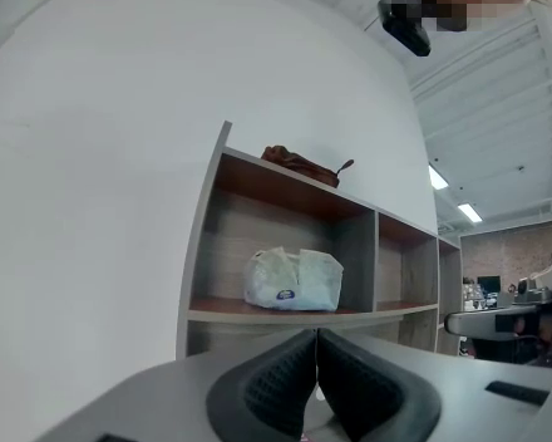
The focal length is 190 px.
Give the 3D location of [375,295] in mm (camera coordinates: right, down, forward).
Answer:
(184, 141, 305)

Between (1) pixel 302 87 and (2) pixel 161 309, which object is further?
(1) pixel 302 87

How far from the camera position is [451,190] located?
2873mm

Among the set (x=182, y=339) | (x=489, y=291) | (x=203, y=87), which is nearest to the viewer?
(x=182, y=339)

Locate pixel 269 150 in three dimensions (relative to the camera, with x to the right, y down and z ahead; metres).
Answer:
(-0.013, -0.111, 0.295)

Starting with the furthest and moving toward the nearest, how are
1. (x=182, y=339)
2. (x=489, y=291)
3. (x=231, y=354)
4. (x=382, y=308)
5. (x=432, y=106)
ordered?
(x=489, y=291)
(x=432, y=106)
(x=382, y=308)
(x=182, y=339)
(x=231, y=354)

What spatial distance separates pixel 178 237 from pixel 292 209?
0.240 meters

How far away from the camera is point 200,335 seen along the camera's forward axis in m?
0.312

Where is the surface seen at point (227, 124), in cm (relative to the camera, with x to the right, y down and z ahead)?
(-7.7, -14.6, 28.1)

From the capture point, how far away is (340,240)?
0.441m

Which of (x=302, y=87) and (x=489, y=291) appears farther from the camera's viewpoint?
(x=489, y=291)

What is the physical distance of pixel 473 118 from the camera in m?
1.491

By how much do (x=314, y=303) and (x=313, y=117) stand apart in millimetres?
534

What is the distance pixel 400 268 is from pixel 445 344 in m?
0.423

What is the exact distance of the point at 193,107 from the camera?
0.416 metres

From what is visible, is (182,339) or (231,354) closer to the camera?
(231,354)

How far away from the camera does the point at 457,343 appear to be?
435 millimetres

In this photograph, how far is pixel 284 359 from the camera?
0.239ft

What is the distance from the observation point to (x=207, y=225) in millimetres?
366

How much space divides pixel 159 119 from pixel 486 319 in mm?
634

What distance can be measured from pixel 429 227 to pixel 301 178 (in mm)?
800

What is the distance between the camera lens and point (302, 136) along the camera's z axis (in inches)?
20.26

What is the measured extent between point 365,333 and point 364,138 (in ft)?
2.211
